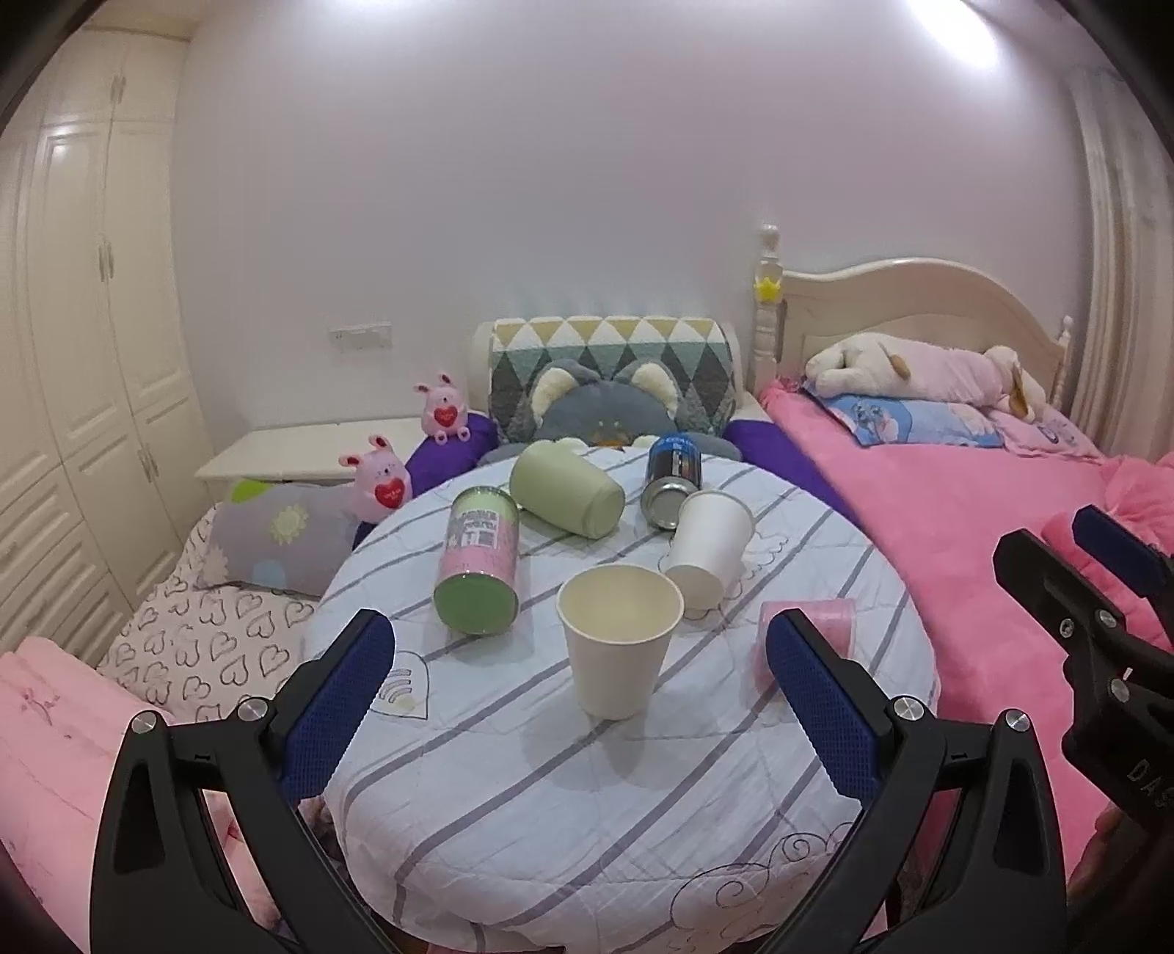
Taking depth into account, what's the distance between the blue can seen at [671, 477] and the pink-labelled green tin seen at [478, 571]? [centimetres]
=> 20.9 cm
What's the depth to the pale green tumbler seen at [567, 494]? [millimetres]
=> 426 mm
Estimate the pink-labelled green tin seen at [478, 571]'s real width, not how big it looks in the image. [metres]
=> 0.060 m
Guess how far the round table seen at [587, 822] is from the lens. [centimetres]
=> 19.7 cm
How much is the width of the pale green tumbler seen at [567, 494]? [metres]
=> 0.074 m
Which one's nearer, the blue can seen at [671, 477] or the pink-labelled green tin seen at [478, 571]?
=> the pink-labelled green tin
